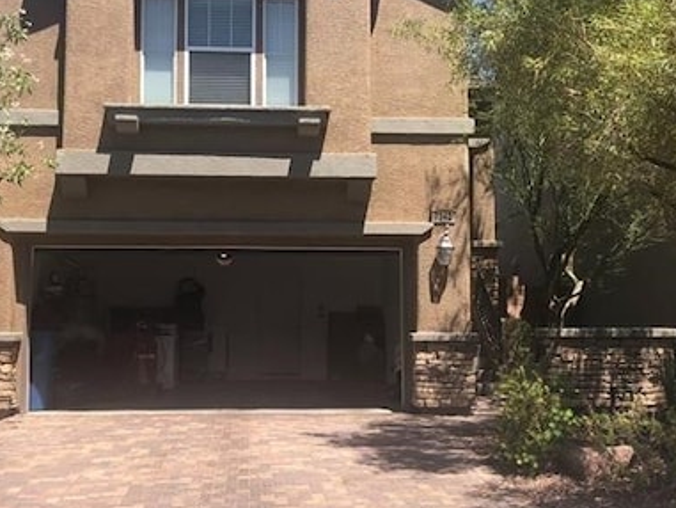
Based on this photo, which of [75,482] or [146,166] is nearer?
[75,482]

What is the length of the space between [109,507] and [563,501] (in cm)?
399

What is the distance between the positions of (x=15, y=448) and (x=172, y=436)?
5.93ft

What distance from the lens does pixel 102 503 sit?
8765 millimetres

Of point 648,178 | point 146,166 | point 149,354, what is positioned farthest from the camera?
point 149,354

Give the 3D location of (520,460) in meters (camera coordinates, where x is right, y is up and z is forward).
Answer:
(1.78, -2.01, 9.85)

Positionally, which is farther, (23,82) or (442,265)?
(442,265)

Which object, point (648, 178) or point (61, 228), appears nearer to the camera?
point (648, 178)

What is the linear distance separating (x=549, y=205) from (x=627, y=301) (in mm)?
3301

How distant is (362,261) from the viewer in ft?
63.6

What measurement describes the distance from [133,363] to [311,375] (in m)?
3.55

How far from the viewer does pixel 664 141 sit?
27.0 feet

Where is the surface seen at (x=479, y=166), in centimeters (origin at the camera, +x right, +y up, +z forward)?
(221, 137, 1567)

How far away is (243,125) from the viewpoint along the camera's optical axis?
43.1 ft

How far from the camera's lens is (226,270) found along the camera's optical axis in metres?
19.7

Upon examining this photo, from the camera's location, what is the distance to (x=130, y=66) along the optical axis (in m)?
13.2

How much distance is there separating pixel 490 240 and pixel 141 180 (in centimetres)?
619

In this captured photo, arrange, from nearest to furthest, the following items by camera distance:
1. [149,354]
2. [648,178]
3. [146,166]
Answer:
[648,178]
[146,166]
[149,354]

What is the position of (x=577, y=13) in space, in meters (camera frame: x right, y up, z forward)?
(2.12, 2.13, 8.89)

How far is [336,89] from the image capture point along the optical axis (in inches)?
528

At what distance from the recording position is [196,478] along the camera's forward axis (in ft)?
31.7

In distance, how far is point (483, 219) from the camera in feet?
54.1

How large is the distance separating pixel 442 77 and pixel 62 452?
23.2ft
